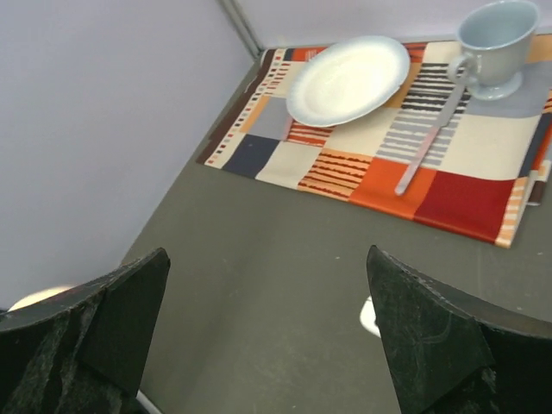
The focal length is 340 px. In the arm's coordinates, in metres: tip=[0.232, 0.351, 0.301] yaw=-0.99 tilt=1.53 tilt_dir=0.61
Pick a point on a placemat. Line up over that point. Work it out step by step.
Placemat: pixel (472, 189)
Spot straight below the gripper: (390, 376)
Gap right in the image ≈ 0.139 m
Gap up in the image ≈ 0.194 m
Image right, in the arm's axes = (cos(yaw), sin(yaw)) = (cos(-0.99), sin(-0.99)) = (0.549, -0.836)
Image up, in the arm's axes = (-sin(yaw), cos(yaw)) = (0.836, 0.549)
Move = gap right × image right + gap up × image up = 0.139 × (0.549, -0.836) + 0.194 × (0.836, 0.549) = (0.238, -0.010) m
Goal = tip + move = (0.232, 0.351) + (0.238, -0.010) = (0.470, 0.341) m
Distance to move = √(0.238² + (-0.010)²) = 0.238 m
Lined up before the move (within 0.02 m)? 0.238 ≥ 0.02, so no
